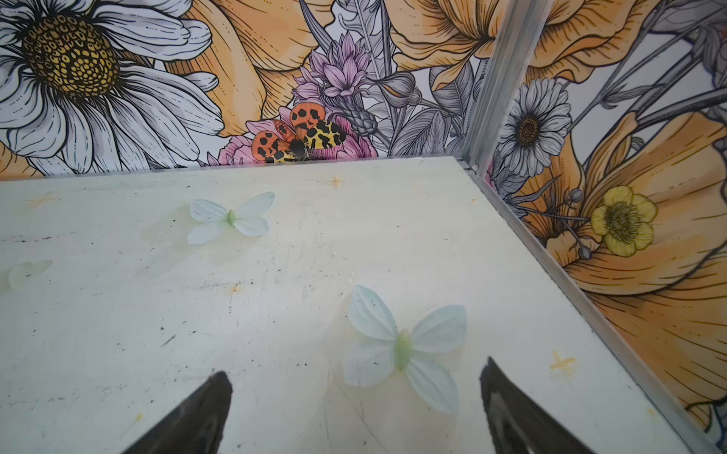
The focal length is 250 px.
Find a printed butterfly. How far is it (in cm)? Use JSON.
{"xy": [316, 133], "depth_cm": 41.5}
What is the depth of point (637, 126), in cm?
23.3
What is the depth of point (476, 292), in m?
0.243
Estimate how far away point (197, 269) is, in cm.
25.7
